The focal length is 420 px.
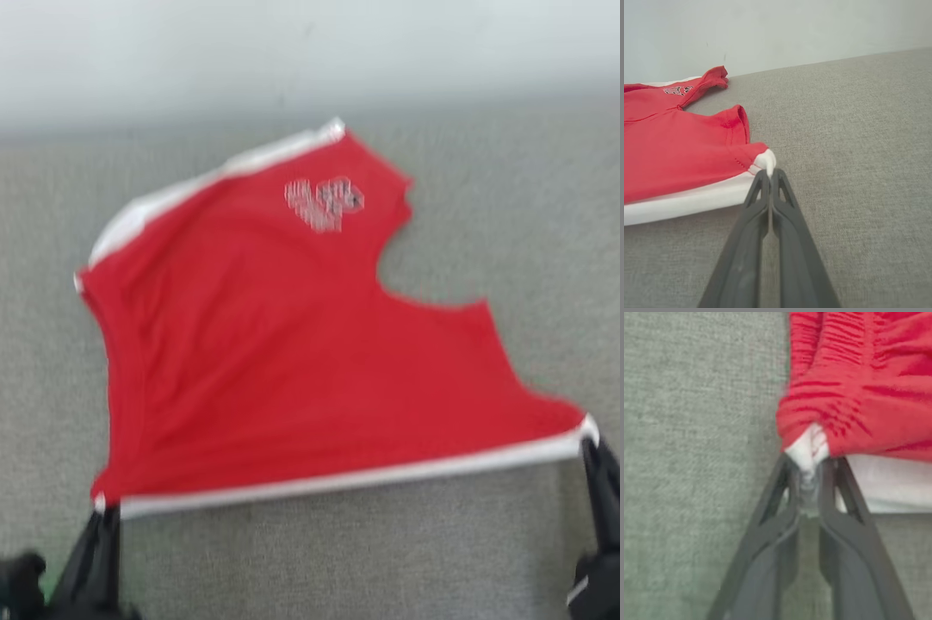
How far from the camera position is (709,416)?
0.394ft

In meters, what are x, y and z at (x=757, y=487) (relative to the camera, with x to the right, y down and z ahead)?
(-0.005, 0.006, 0.113)

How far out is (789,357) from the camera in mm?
141

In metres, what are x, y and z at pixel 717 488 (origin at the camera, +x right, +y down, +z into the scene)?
(-0.016, 0.006, 0.110)

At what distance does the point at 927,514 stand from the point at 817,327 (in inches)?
2.93

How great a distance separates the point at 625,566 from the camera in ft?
0.316

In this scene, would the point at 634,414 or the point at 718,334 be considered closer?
the point at 634,414

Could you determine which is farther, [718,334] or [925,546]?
[718,334]

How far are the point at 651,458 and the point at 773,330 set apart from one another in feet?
0.216

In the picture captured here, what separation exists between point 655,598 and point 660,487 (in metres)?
0.027

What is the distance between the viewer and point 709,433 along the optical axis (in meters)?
0.118

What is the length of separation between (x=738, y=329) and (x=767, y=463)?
0.052 metres

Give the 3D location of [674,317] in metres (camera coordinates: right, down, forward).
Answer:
(-0.034, -0.049, 0.137)

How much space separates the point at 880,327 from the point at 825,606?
10.3 centimetres

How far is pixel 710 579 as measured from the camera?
0.326 feet

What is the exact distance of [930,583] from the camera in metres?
0.112

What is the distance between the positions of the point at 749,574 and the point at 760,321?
0.339ft

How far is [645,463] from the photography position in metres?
0.109

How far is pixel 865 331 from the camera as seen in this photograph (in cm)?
14.6

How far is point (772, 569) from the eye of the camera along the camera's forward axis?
0.235ft
